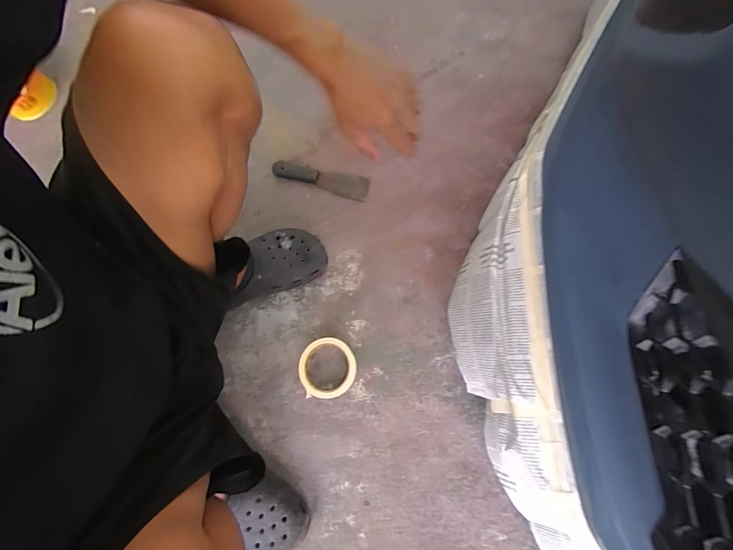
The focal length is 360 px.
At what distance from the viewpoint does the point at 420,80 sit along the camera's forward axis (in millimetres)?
757

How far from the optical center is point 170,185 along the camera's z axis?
12.30 inches

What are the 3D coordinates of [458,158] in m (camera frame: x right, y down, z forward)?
(0.186, -0.237, 0.726)

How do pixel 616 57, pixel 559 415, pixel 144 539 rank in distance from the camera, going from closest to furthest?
pixel 144 539 → pixel 616 57 → pixel 559 415

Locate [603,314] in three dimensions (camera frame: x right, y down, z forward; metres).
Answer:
(0.250, 0.042, 0.377)

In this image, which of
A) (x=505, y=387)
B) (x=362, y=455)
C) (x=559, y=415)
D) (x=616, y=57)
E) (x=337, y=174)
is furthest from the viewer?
(x=337, y=174)

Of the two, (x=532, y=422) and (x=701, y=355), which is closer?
(x=701, y=355)

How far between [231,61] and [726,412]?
49.3 centimetres

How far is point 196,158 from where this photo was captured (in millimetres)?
302

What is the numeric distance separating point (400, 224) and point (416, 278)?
0.377 ft

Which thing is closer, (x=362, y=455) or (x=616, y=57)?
(x=616, y=57)

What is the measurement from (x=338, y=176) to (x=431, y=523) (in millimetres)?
633

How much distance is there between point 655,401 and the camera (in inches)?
13.81

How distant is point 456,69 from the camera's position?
2.530 ft

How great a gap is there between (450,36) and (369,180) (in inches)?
15.00

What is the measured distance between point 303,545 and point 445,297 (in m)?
0.464

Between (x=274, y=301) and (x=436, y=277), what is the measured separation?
0.306 metres

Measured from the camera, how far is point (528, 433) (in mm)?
416

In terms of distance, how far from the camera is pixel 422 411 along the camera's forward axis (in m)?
0.602

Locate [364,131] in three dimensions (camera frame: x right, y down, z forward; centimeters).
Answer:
(-0.2, -17.5, 43.8)

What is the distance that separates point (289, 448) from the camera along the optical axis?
60.5 cm

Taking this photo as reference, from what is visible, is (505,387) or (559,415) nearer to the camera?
(559,415)

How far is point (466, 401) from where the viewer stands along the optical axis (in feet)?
1.975
